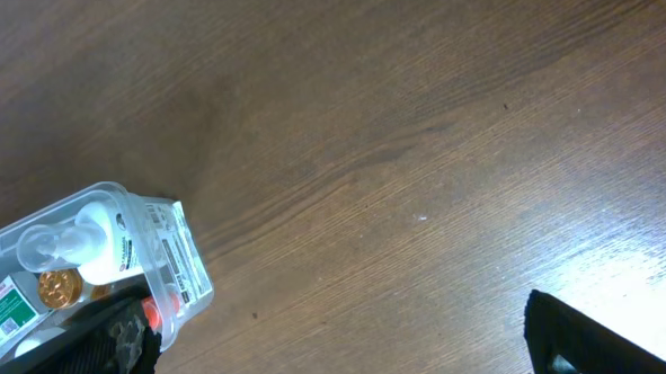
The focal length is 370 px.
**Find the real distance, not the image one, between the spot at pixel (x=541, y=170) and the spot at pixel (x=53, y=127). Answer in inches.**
They're about 19.3 in apart.

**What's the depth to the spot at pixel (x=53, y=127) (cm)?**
I'd say 38.1 cm.

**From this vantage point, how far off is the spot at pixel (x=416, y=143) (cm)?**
It's 33.7 cm away.

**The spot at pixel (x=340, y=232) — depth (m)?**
0.343 m or so.

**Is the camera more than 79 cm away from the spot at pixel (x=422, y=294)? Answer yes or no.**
No

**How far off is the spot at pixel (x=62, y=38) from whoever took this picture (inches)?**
The camera is 15.1 in from the spot at pixel (x=62, y=38).

